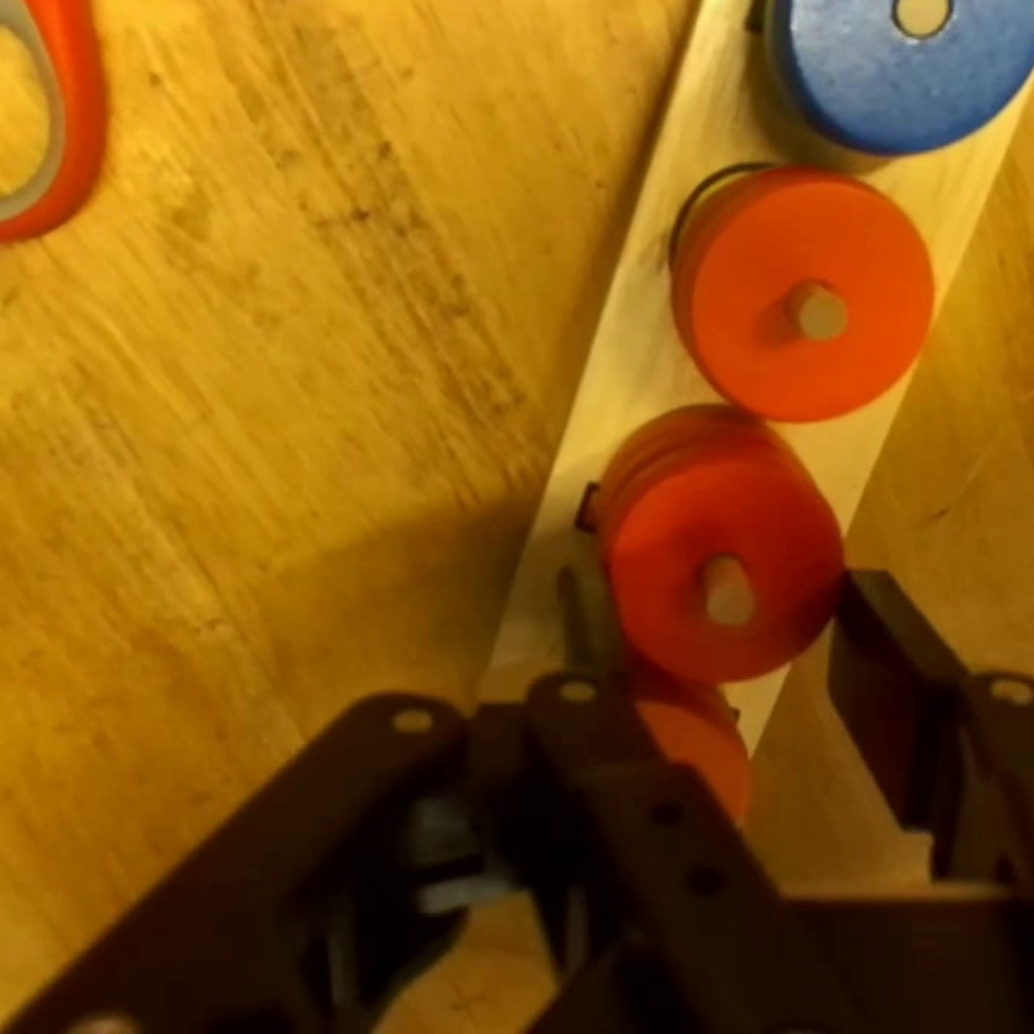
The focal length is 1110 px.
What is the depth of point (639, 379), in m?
0.19
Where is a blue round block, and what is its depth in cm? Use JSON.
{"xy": [891, 92], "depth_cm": 14.8}
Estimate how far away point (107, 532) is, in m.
0.21
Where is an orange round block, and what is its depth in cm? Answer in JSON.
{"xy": [803, 273], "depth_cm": 15.7}
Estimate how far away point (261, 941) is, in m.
0.09
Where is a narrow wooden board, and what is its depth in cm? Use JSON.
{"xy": [723, 126], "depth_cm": 17.2}
